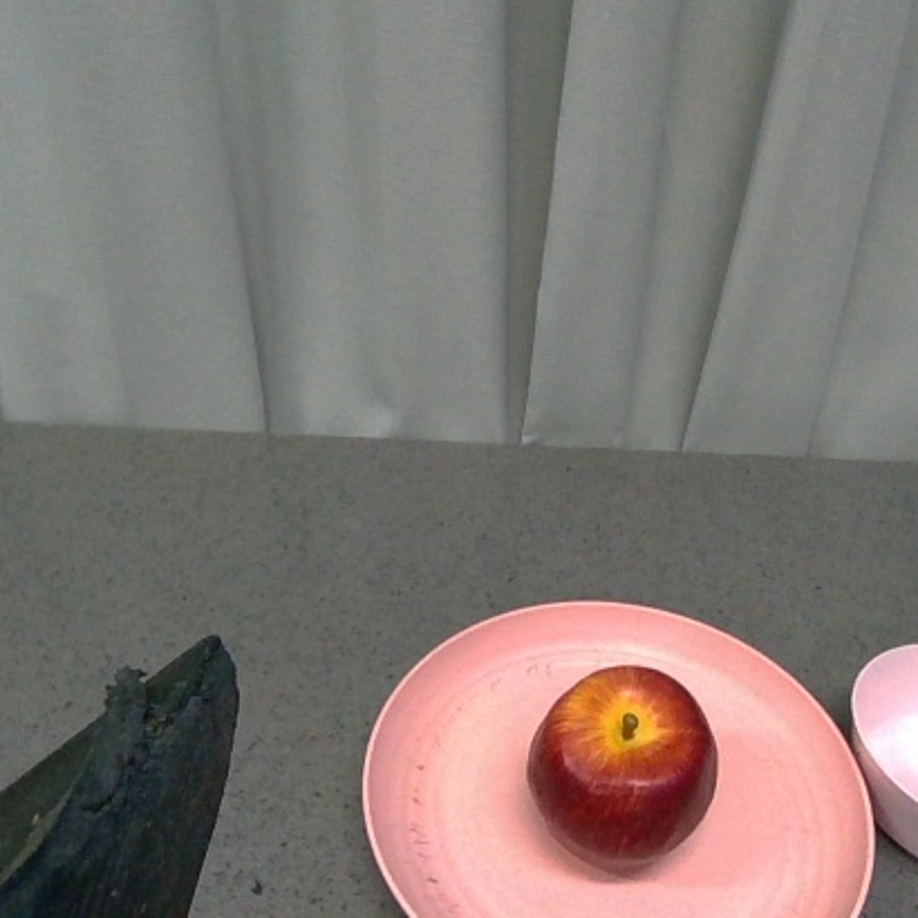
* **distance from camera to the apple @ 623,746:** 363 millimeters
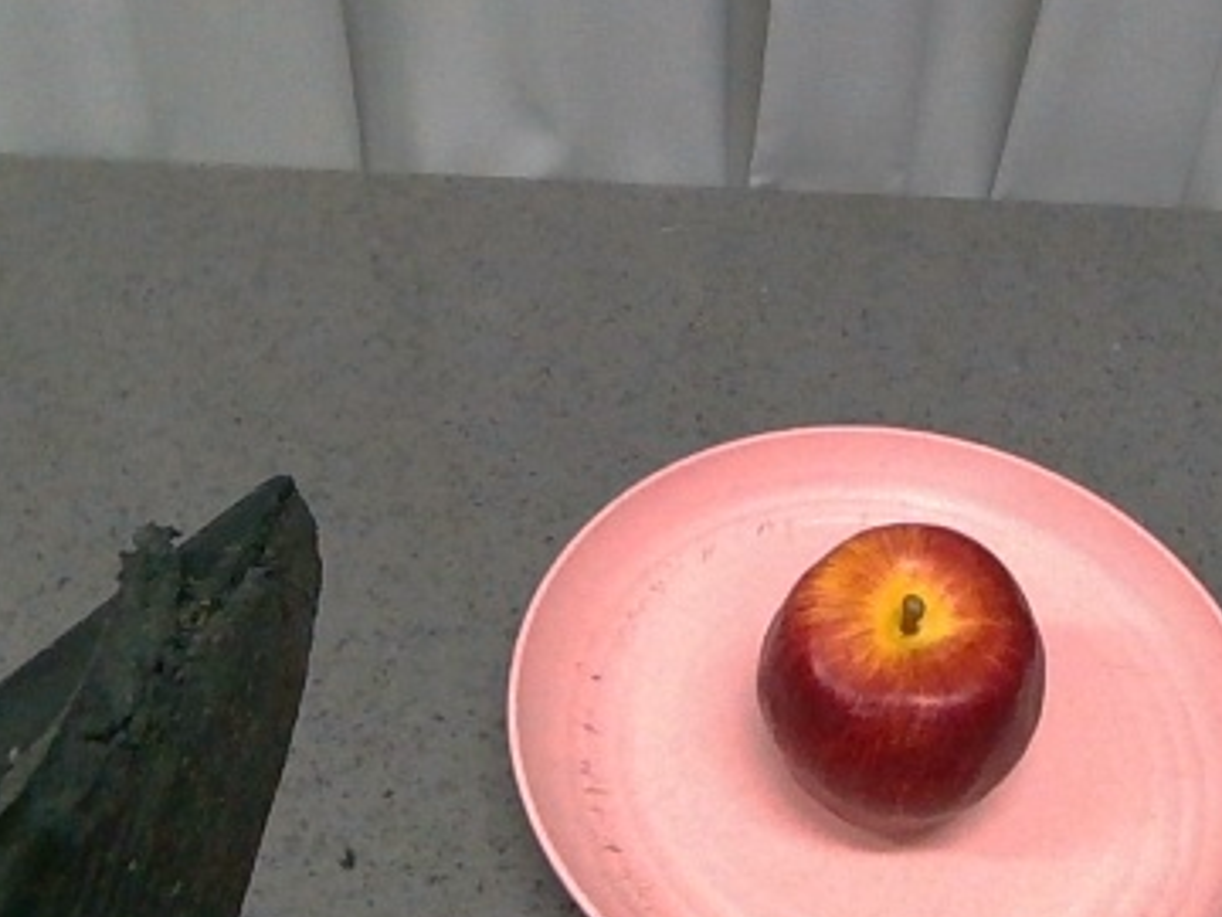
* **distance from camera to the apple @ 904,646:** 359 millimeters
